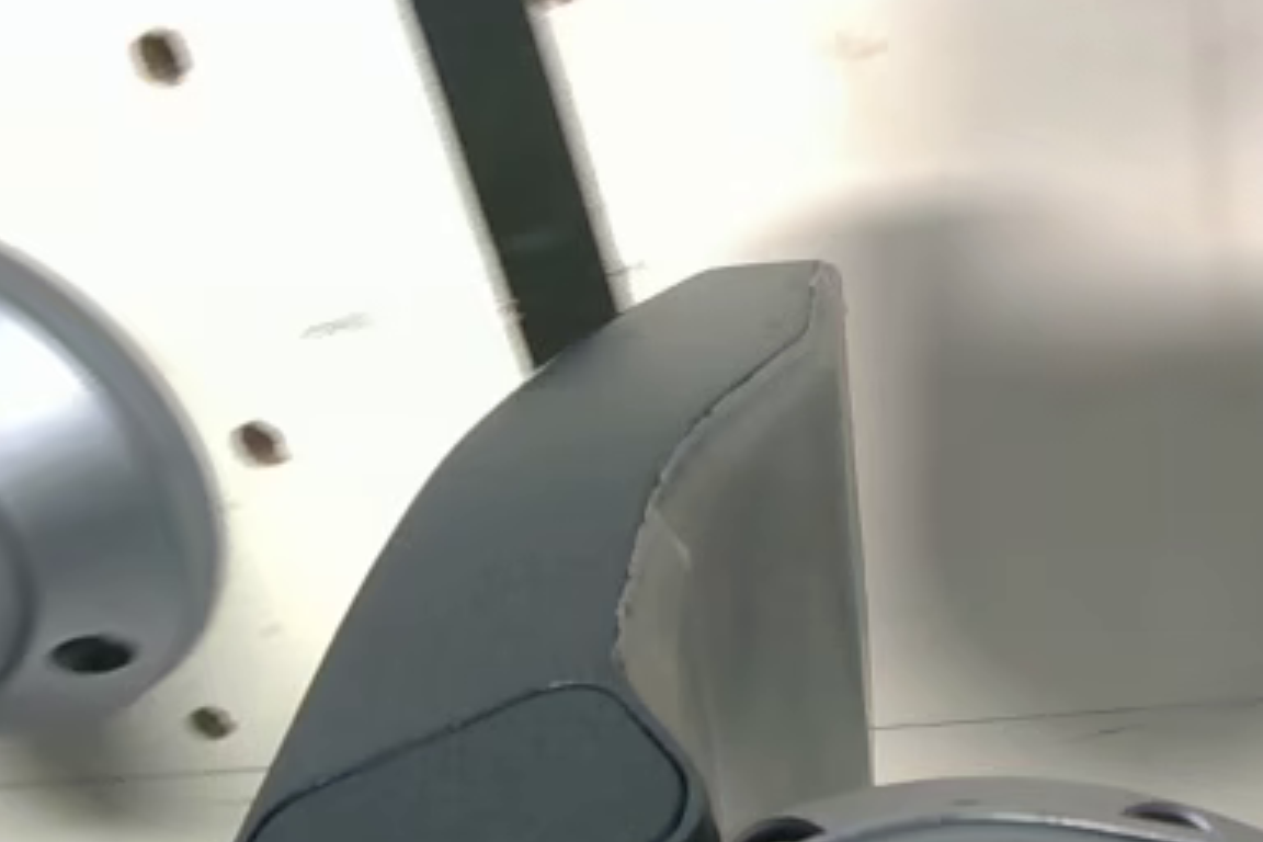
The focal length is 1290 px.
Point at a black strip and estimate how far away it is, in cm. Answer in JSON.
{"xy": [481, 44], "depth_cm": 18.7}
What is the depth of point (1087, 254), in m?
0.192
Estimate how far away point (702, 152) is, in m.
0.191
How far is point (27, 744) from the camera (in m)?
0.264
